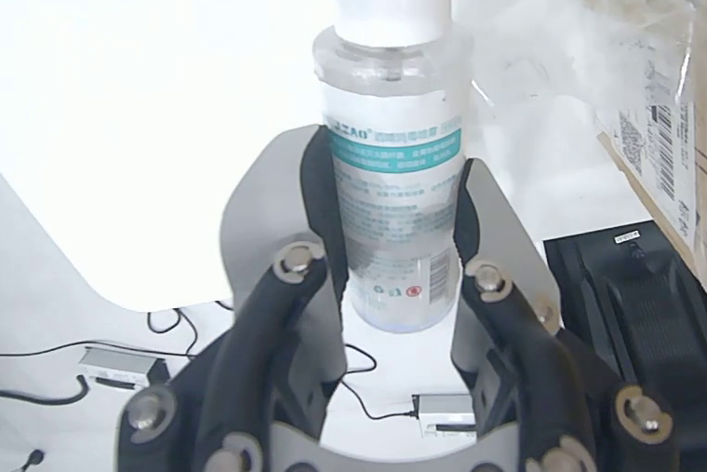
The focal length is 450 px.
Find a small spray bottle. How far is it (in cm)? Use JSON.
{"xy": [393, 59], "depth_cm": 9.7}
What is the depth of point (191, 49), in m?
0.301
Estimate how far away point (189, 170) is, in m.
0.351
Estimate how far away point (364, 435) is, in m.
1.499
